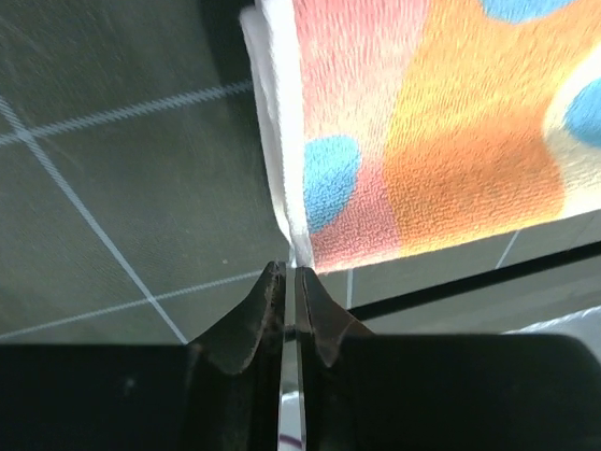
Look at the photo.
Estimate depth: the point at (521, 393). Maybe 0.032 m.
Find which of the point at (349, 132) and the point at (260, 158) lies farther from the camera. The point at (260, 158), I'd say.
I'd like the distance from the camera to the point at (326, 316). 0.094 m or so.
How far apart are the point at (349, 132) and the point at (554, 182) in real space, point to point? roughly 0.090 m
